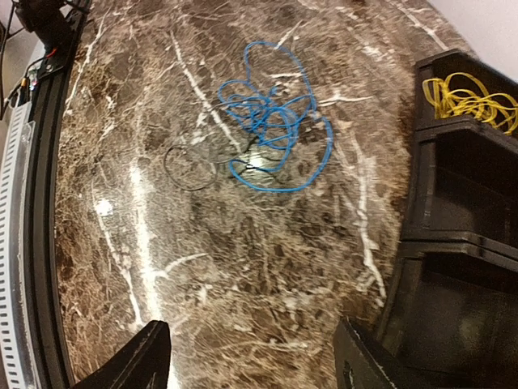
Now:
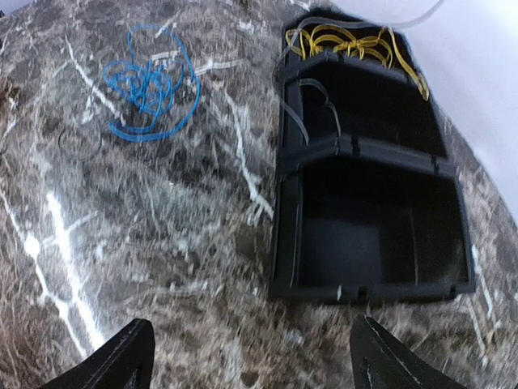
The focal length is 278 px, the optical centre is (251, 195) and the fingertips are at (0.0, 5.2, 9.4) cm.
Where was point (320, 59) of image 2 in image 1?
[460, 128]
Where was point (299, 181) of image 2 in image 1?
[419, 267]
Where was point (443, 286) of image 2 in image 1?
out of view
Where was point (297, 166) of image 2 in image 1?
[420, 254]
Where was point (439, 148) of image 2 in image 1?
out of view
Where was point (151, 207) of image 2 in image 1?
[264, 259]
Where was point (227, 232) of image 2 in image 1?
[335, 297]
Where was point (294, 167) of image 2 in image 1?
[417, 254]
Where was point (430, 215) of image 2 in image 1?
out of view
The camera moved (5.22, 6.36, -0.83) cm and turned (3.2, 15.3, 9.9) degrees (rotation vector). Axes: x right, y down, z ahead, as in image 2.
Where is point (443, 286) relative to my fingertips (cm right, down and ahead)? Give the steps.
Same point in image 1: out of view, so can't triangulate
Depth by eye ≈ 17.5 cm
Right of the camera ≈ 15.2 cm
Down from the camera ≈ 7.2 cm
Offset = (right, down, depth) - fingertips = (15.2, 7.2, 17.5) - (0.0, 5.2, 9.4) = (15.2, 2.0, 8.1) cm
Between the fingers? no
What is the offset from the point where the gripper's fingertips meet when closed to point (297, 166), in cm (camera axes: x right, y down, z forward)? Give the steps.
Same point in image 1: (420, 254)
Lens distortion: noticeable, but triangulation still works here
With the camera's turn undone = (420, 254) rotated by (-3.2, -15.3, -9.9) degrees = (340, 242)
Shift in y = 242 - 166 = 76 px
Pixels from centre = 242 - 195 = 47 px
Depth = (focal length * move down - pixels from centre * move ahead) / shift = (278 * 6.36 - 47 * (-0.83)) / 76 = (1768.08 - (-39.01)) / 76 = 1807.09 / 76 = 23.8 cm
Right of the camera = (x - centre x) * depth / focal length = (297 - 251) * 23.8 / 278 = 3.9 cm
Down from the camera = (y - centre y) * depth / focal length = (166 - 195) * 23.8 / 278 = -2.5 cm
Offset = (right, down, depth) - fingertips = (3.9, -2.5, 23.8) - (0.0, 5.2, 9.4) = (3.9, -7.7, 14.4) cm
Between the fingers? no
